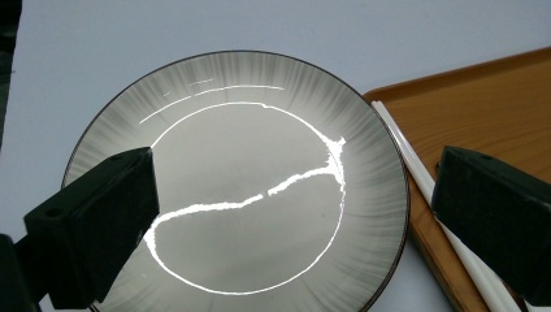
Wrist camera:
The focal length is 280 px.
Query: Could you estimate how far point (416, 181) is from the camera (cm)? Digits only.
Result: 18.1
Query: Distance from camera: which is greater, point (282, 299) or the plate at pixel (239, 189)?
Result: plate at pixel (239, 189)
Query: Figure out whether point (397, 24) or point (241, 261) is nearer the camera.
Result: point (241, 261)
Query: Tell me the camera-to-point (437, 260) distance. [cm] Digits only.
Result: 15.3
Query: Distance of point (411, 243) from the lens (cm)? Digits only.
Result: 16.6
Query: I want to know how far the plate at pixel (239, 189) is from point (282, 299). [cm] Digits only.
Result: 6.6
